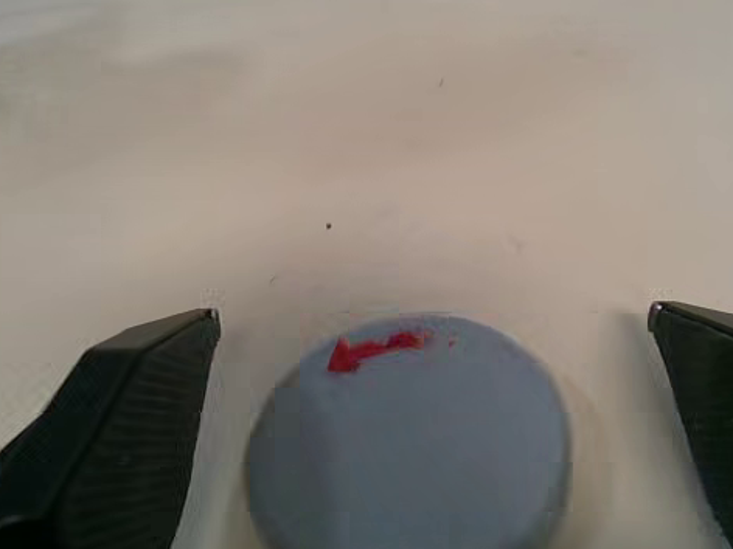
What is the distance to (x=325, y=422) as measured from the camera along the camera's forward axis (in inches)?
3.28

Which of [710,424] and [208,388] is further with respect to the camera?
[208,388]

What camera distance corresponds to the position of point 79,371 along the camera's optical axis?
0.234ft

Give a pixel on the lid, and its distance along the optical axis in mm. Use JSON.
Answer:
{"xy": [409, 464], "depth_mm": 77}

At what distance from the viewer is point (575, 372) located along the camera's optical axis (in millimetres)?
102

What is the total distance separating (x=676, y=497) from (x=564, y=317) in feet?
0.124

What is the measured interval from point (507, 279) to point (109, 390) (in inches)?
3.20

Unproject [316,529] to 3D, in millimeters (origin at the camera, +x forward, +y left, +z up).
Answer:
(73, 6, -31)

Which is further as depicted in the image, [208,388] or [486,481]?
[208,388]

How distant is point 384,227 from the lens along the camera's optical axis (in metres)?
0.144

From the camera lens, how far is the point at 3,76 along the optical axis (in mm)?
237

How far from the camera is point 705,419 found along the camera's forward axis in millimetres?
79

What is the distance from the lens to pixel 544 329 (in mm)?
111

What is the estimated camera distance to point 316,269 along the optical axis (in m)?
0.136

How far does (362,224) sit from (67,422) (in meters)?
0.092

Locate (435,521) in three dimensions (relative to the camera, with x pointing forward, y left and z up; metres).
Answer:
(0.071, -0.008, -0.029)

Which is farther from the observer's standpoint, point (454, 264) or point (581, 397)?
point (454, 264)

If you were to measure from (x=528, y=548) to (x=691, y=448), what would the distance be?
0.031 meters
